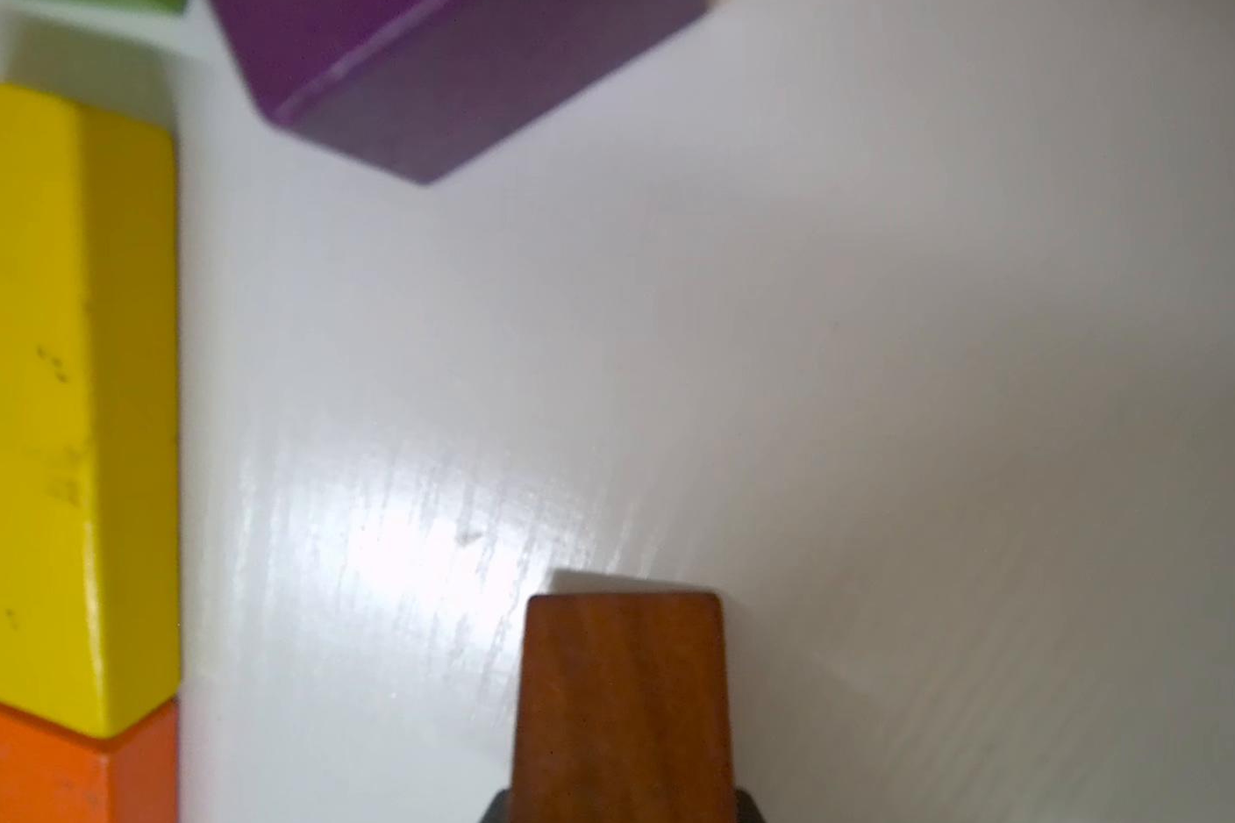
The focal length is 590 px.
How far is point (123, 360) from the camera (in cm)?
8.4
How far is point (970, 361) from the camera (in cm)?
7.8
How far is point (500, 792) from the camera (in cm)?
10.4
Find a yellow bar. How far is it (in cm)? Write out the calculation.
Location: (32, 182)
Edge pixels: (22, 89), (108, 735)
Apparent size = sqrt((108 - 22)**2 + (735 - 89)**2) = 652 px
Actual size ~ 9.0 cm
Distance from the camera = focal length * actual size / apparent size = 590 * 9.0 / 652 = 8.1 cm
